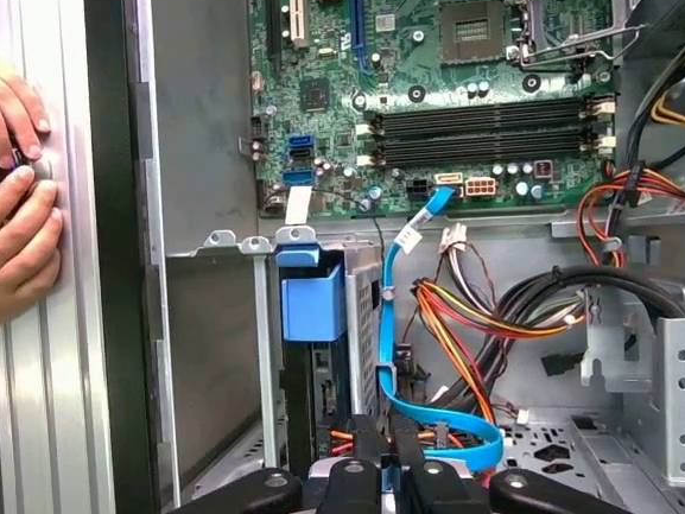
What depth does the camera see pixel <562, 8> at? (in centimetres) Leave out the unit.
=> 29.4
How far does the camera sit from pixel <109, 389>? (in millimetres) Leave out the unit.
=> 200
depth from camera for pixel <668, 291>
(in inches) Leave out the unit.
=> 8.5
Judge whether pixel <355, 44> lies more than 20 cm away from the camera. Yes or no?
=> yes
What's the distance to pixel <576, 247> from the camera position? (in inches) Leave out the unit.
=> 12.2
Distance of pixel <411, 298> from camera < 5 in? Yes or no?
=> no
